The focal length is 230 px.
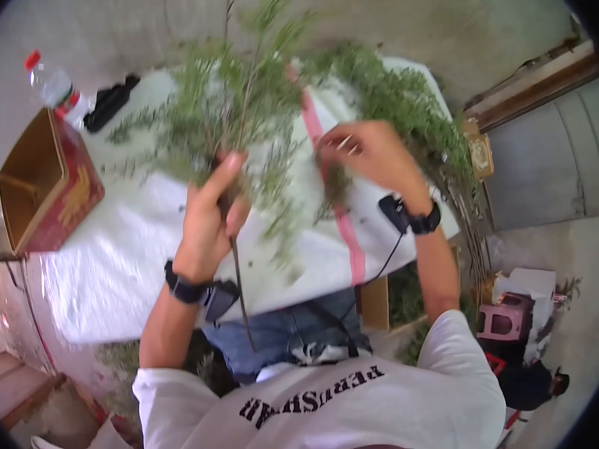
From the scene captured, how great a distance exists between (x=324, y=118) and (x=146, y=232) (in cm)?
36.9

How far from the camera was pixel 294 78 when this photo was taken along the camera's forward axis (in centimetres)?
37.6

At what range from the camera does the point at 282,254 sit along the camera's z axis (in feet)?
1.176

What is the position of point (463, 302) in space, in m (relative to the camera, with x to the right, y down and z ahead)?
(1.156, 0.551, 1.242)

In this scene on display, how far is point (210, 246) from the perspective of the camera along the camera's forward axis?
245 millimetres

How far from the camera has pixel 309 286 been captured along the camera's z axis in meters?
0.373

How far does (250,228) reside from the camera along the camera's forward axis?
1.144 ft

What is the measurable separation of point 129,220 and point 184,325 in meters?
0.191

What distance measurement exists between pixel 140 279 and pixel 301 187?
310mm

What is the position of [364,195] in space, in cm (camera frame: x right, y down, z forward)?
(10.5, -4.7, 35.7)

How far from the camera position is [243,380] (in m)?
0.486

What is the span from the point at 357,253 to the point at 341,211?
7.7 centimetres

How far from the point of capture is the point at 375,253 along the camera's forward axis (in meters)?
0.400

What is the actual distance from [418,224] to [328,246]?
0.496 feet

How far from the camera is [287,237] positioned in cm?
36.0

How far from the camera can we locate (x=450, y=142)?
0.448m

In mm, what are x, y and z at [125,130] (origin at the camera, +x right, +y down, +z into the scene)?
(-304, -165, 294)

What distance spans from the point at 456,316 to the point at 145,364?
493 millimetres
